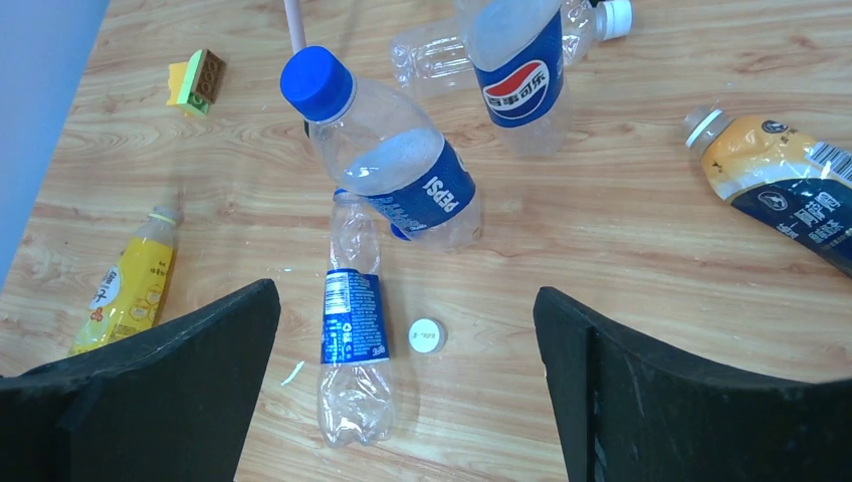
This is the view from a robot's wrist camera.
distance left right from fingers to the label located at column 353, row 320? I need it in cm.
5.0 left

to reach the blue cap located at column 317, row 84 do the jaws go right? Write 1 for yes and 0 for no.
0

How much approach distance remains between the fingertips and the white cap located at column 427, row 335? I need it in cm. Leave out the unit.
9.2

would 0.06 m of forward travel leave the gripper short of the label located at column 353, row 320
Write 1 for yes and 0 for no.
1

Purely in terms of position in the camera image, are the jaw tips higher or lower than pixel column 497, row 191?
lower

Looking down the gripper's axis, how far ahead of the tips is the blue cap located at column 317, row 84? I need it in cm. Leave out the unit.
9.2

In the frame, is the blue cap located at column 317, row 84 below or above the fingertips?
above

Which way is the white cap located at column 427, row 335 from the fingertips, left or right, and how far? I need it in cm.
1.1 right

